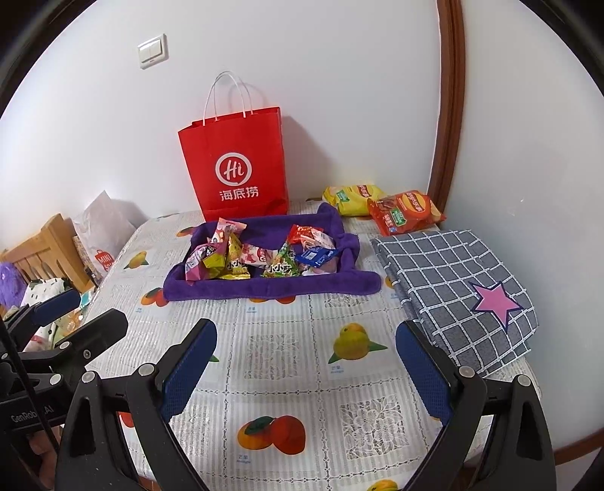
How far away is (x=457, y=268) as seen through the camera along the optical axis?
1.276 feet

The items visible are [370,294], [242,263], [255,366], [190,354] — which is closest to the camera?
[190,354]

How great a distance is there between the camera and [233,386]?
268 millimetres

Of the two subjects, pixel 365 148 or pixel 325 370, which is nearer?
pixel 325 370

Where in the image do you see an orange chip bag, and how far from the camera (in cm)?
(406, 211), 50.8 cm

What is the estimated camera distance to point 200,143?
428mm

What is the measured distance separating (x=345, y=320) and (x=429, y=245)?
24.9 cm

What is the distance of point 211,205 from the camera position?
0.544 m

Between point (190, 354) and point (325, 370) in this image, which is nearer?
point (190, 354)

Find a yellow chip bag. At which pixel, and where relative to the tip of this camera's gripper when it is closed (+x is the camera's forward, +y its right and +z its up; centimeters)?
[349, 198], offset (43.5, 10.8, 18.2)

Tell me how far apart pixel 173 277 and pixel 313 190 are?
455 millimetres

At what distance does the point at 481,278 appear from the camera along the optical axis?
0.359 meters

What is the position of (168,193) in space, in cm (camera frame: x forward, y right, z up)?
(61.9, -43.0, 20.0)

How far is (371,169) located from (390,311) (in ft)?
1.472

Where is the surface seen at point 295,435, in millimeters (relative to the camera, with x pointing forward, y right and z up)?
(218, -13, -213)

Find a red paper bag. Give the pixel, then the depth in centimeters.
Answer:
(235,166), 47.7 centimeters

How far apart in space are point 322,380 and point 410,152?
64.7 cm

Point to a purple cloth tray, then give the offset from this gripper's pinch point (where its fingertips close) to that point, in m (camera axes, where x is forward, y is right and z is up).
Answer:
[272, 289], offset (0.250, -0.057, -0.016)

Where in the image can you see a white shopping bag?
(102, 238)

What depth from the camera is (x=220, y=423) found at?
0.226 metres

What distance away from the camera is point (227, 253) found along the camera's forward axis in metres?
0.418

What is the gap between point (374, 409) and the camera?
0.236 meters

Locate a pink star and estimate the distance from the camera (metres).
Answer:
[498, 303], 0.301 metres
